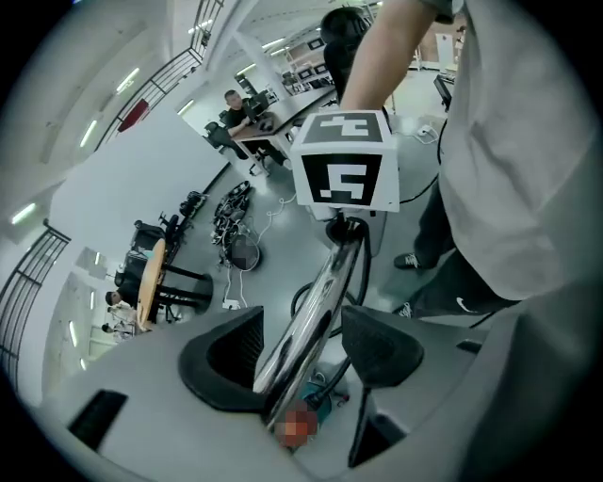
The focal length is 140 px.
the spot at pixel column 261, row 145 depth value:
176 cm.
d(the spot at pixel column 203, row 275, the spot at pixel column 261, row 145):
205 cm.
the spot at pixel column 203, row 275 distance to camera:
179 cm.
